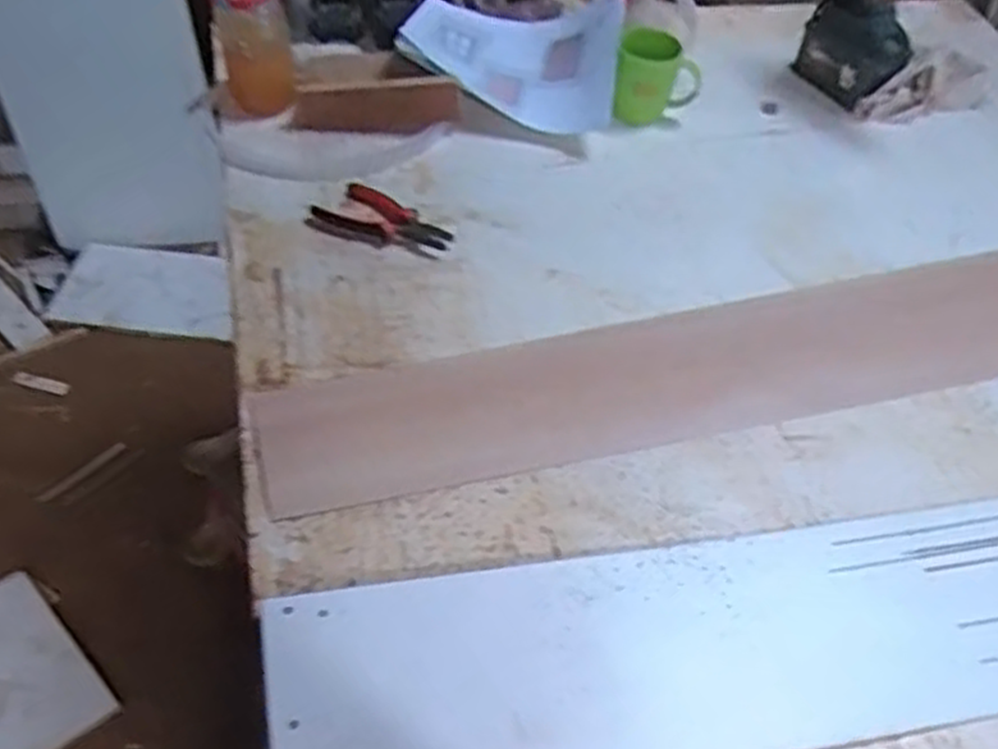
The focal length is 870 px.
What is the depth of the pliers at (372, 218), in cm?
98.6
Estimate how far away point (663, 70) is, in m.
1.078
